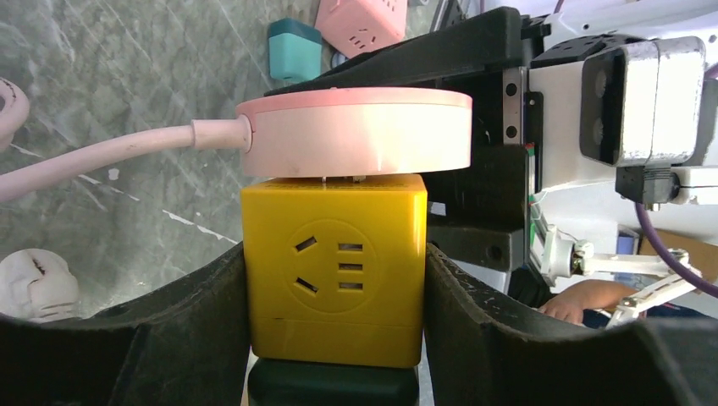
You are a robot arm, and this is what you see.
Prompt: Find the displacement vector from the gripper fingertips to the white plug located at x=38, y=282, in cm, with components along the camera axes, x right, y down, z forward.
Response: (-14.1, 1.8, 1.7)

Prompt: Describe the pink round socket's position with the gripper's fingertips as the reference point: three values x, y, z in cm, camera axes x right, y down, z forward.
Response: (0.6, -4.1, -3.3)

